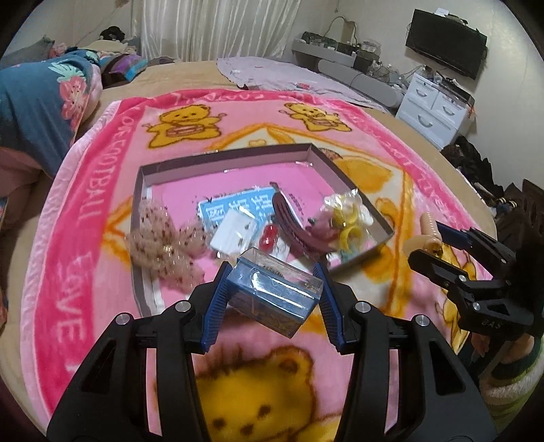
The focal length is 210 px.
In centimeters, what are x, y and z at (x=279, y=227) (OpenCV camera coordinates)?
(1.0, 1.3, 25.2)

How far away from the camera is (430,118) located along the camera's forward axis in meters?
1.128

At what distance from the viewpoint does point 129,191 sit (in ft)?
0.898

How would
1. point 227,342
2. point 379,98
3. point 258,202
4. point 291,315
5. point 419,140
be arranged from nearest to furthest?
point 291,315
point 227,342
point 258,202
point 419,140
point 379,98

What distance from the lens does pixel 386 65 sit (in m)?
1.526

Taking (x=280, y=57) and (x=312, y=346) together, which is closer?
(x=312, y=346)

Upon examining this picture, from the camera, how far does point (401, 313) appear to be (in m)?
0.204

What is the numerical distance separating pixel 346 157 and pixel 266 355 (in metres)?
0.415

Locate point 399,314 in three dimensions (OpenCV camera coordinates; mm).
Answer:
(158, 121, 203)

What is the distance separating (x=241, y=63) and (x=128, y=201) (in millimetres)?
1325

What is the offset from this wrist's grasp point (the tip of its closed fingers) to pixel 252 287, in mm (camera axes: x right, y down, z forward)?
(-8, -3, -40)

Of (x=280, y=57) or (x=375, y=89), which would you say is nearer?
(x=375, y=89)

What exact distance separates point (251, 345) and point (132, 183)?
0.971 ft

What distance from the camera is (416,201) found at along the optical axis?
38.3cm

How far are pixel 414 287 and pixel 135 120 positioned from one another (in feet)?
2.269

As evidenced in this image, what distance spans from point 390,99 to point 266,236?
1862mm

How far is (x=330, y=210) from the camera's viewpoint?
255 mm

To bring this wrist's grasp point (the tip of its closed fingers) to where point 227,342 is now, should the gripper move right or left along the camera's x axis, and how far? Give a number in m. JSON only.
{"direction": "left", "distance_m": 0.041}

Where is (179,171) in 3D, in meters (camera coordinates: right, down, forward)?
(-0.142, -0.071, 0.297)

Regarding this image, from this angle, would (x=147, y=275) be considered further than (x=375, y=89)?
No

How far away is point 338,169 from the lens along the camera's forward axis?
0.328 metres

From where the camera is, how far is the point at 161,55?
5.428ft

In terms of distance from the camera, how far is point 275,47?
84.08 inches

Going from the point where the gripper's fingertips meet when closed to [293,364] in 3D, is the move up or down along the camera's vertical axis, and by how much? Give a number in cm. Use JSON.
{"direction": "down", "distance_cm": 10.3}

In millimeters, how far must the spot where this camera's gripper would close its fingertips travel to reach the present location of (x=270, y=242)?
101

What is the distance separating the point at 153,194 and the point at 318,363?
30.3 cm

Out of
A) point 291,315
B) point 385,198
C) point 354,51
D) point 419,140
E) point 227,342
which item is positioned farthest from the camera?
point 354,51
